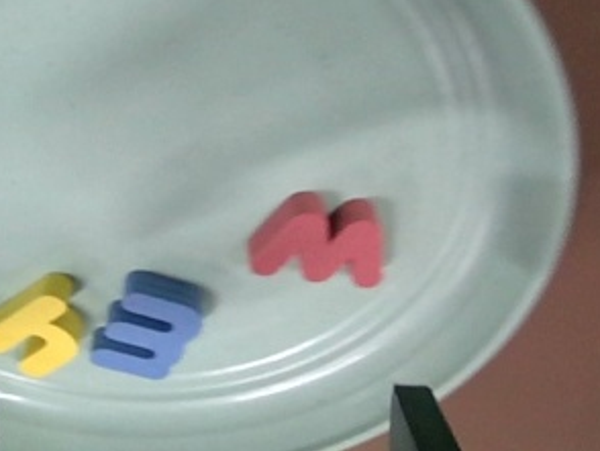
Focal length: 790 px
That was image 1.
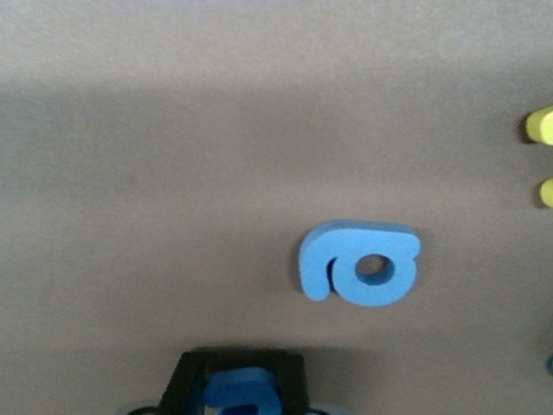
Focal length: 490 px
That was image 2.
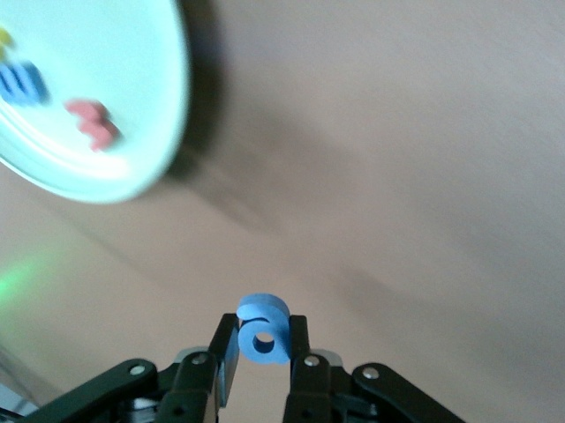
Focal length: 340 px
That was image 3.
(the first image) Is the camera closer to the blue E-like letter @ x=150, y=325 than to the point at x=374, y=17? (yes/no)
No

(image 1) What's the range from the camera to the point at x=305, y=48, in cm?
17.0 centimeters

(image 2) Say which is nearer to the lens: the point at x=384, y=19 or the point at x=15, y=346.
The point at x=384, y=19

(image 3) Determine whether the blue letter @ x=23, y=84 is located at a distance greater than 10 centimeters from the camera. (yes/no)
Yes

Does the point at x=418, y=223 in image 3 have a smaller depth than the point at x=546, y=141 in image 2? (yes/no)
No

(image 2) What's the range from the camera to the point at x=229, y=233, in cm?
14.4 centimeters

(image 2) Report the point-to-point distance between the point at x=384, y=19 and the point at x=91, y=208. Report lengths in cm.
9.6 centimeters

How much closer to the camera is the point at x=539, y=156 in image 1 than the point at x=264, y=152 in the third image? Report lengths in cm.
3.9 centimeters

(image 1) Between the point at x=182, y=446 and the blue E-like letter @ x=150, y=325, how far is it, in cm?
4.6 centimeters

